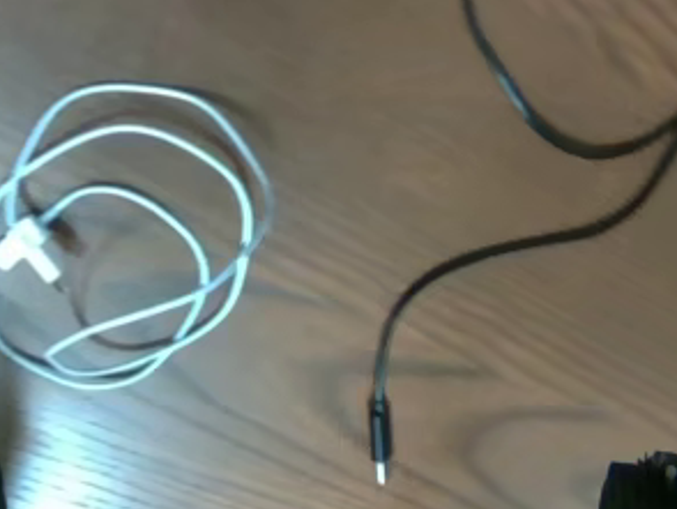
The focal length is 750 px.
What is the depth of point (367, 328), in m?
0.396
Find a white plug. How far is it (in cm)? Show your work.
Location: (17, 249)
Edge pixels: (7, 234), (55, 282)
Apparent size = √((55 - 7)² + (282 - 234)²) = 68 px
Actual size ≈ 3.0 cm
Distance = focal length · actual size / apparent size = 750 · 3.0 / 68 = 33.1 cm
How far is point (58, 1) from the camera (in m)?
0.319
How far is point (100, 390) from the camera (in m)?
0.364
